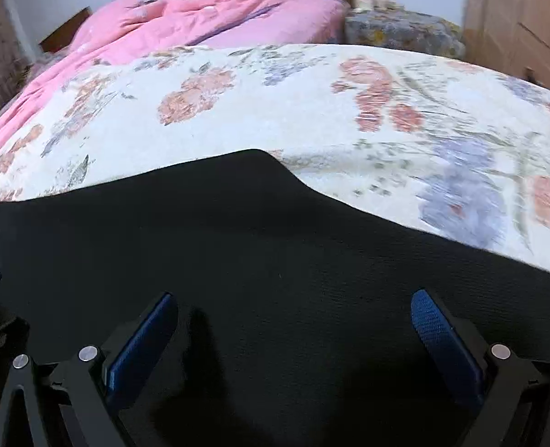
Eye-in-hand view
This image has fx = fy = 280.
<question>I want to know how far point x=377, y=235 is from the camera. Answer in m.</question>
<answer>0.124 meters.</answer>
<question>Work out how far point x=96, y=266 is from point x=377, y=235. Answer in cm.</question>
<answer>16.7 centimeters.</answer>
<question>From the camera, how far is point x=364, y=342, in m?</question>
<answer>0.103 meters.</answer>
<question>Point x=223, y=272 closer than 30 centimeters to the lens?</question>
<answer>Yes.</answer>
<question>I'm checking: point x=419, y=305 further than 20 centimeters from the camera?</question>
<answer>No.</answer>
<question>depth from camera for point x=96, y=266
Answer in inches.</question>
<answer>6.1 inches.</answer>
